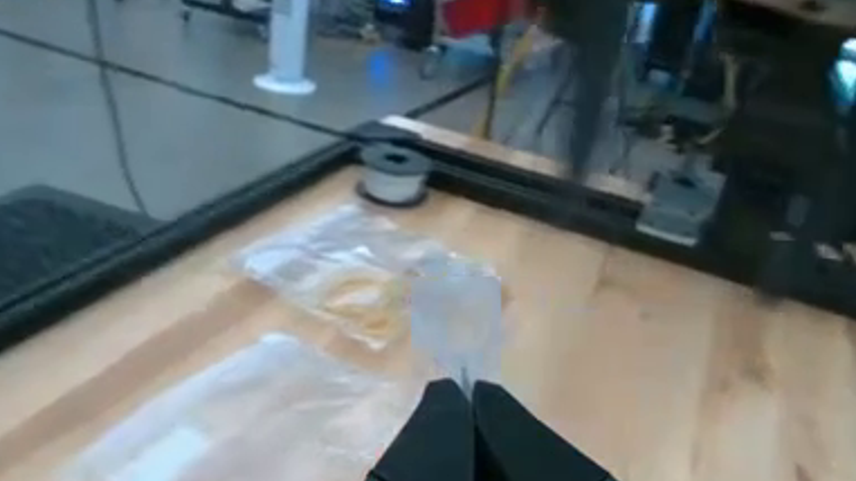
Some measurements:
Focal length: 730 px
i need the depth for the small spool
I need it in cm. -> Roughly 66.0 centimeters.
Tell me the width of the small spool in the real world. I need it in cm. -> Roughly 5.4 centimeters.
